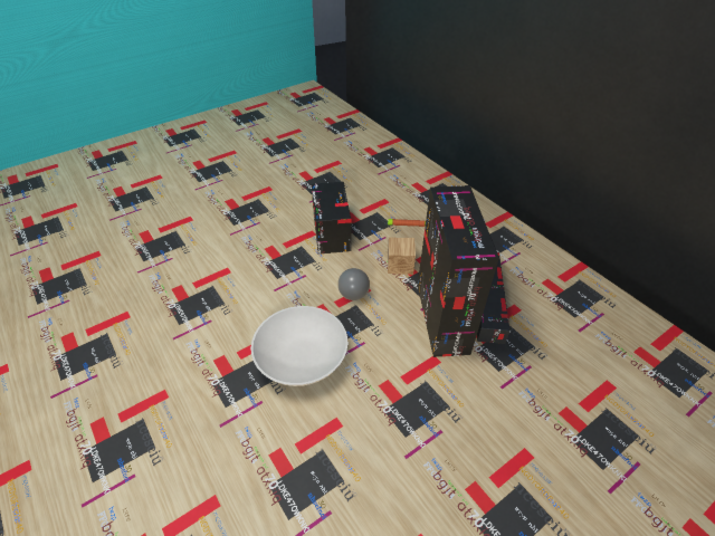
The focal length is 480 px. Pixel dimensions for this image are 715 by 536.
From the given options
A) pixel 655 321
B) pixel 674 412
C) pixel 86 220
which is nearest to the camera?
pixel 674 412

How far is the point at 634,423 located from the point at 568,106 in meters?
0.605

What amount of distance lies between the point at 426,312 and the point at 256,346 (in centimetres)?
28.0

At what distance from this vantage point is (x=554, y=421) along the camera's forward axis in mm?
686

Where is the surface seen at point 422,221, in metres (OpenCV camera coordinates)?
(0.133, -0.094, 0.980)

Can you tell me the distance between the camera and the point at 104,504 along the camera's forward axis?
60.6 cm

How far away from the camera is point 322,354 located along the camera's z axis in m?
0.761

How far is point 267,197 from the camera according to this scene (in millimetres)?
1057

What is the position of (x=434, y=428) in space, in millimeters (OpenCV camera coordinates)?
(107, 225, 679)

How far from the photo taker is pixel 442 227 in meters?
0.655

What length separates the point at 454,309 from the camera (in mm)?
682

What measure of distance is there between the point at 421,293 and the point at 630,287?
491mm

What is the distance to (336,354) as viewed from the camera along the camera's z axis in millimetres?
746

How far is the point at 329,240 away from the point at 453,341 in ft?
1.014

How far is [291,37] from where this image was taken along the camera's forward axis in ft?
4.440

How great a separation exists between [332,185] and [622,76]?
552mm

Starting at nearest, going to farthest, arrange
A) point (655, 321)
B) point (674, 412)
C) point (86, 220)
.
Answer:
point (674, 412), point (655, 321), point (86, 220)

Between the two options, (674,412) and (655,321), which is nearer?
(674,412)

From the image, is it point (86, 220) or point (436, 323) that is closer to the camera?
point (436, 323)

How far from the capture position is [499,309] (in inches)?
30.94

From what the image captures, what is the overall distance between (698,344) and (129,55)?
131.0cm

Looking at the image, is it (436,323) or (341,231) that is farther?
(341,231)

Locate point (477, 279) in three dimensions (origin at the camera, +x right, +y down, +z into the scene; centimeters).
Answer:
(15.9, 1.6, 64.1)
